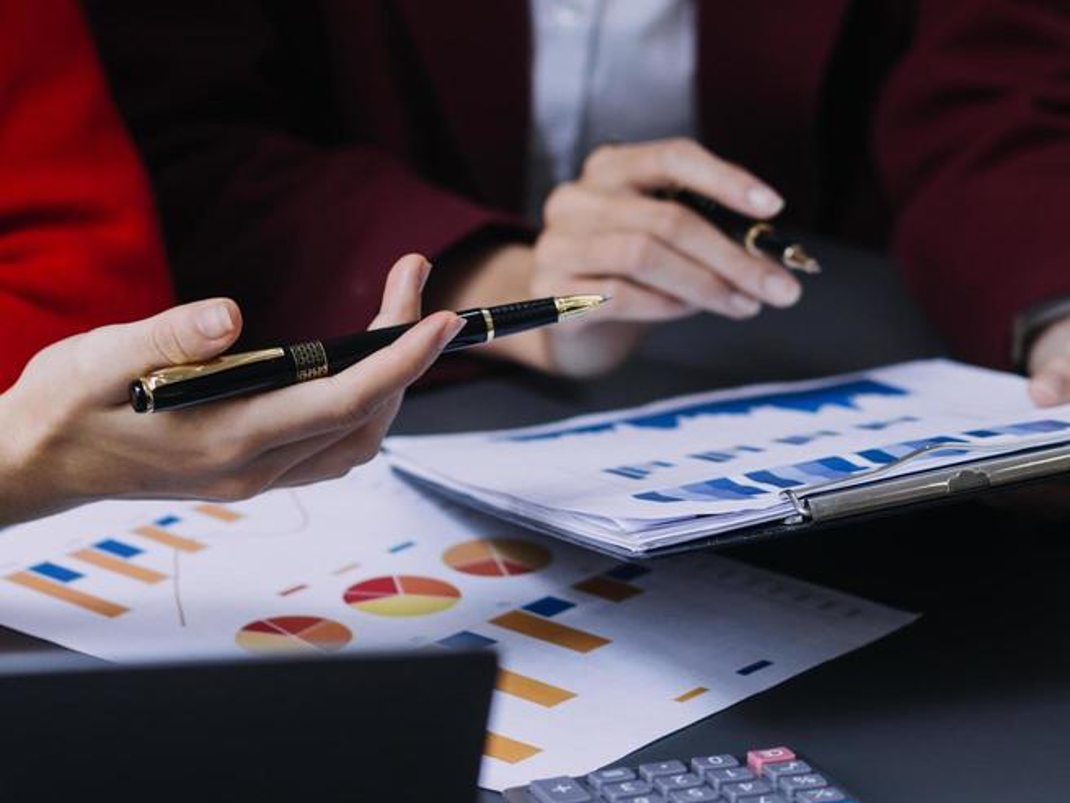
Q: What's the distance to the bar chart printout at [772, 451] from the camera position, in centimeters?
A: It's roughly 102.2 cm from the lens.
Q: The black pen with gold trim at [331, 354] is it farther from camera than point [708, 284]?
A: no
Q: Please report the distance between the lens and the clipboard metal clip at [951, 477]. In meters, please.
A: Estimated at 0.945 m.
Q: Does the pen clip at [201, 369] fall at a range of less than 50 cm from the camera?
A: no
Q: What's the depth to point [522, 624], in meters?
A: Roughly 0.960 m.
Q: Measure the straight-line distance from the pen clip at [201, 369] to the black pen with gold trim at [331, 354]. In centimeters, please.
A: 4.2 cm
